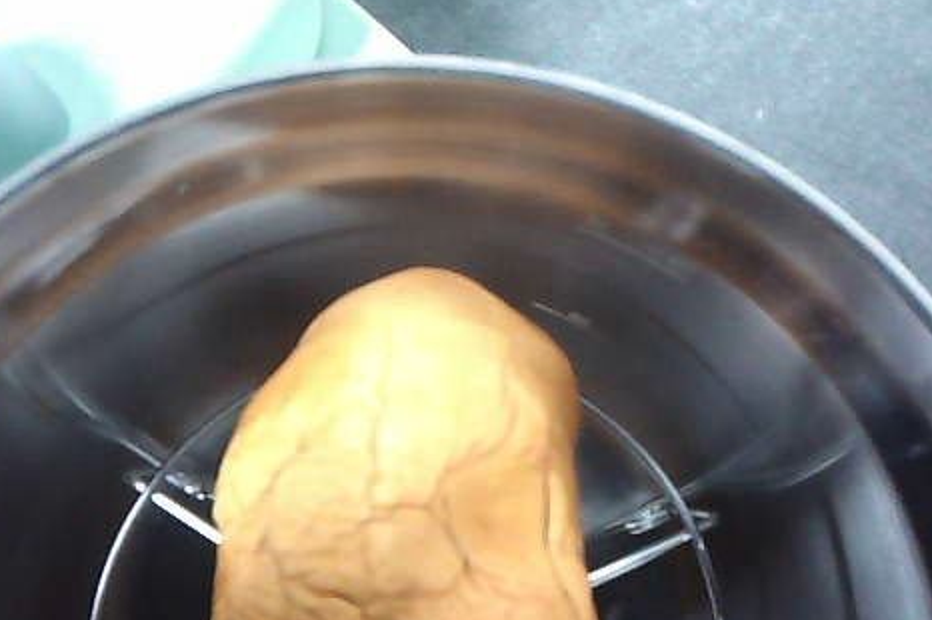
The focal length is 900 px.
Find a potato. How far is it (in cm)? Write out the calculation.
Position in the image: (403, 597)
Opposite edges: (212, 618), (585, 582)
Size in pixels = √((585 - 212)² + (618 - 582)²) = 375 px
Physical size ≈ 4.4 cm
Distance from the camera = focal length × physical size / size in pixels = 900 × 4.4 / 375 = 10.6 cm
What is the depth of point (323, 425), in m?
0.106
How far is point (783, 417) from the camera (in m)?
0.118
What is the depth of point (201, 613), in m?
0.161
